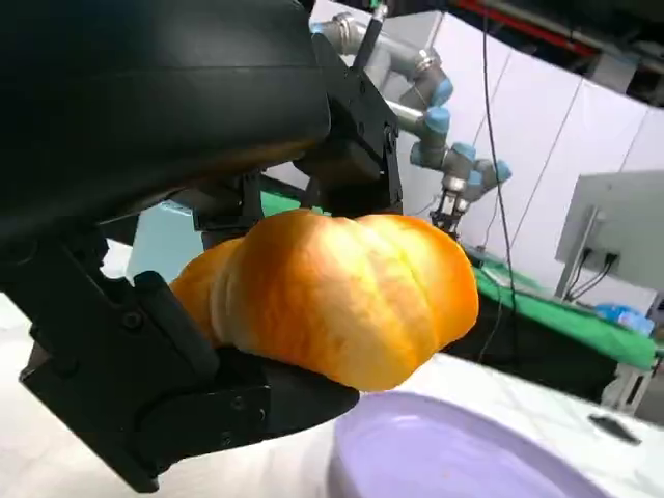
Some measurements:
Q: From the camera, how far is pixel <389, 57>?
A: 5.4 ft
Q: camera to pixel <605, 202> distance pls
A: 4.4 ft
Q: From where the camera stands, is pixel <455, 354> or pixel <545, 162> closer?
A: pixel <455, 354>
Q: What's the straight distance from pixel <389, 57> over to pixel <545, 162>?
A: 3.1 ft
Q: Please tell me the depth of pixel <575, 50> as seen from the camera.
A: 10.2 ft
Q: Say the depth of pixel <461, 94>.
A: 6.3 ft
